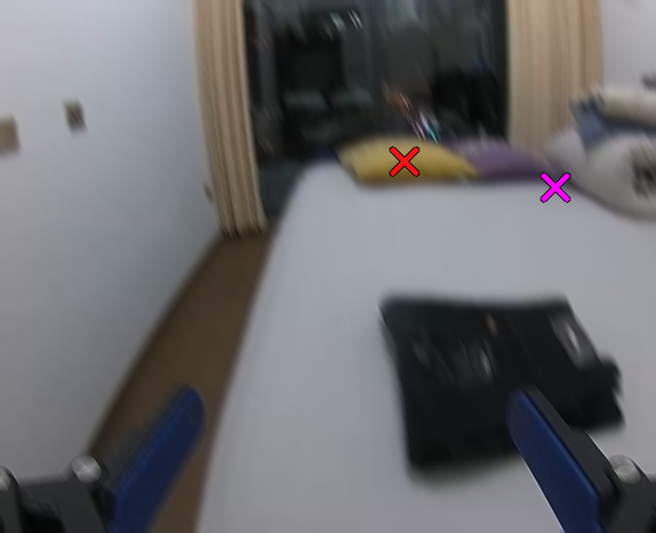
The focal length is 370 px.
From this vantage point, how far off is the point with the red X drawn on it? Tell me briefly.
The depth is 1.21 m.
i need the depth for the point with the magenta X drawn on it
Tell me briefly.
Somewhere near 1.23 m.
